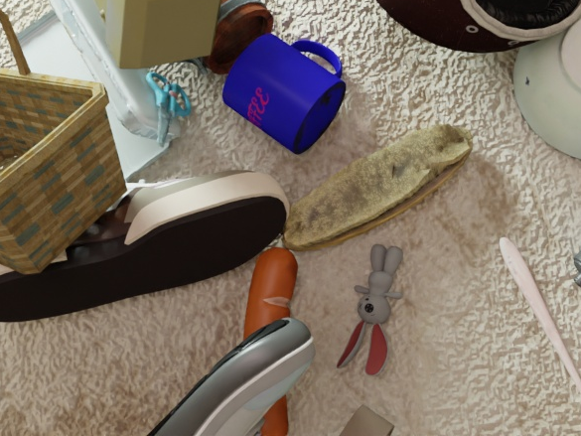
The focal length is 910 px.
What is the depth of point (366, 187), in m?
0.791
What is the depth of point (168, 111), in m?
0.823
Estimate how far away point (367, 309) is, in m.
0.770
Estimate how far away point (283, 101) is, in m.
0.806
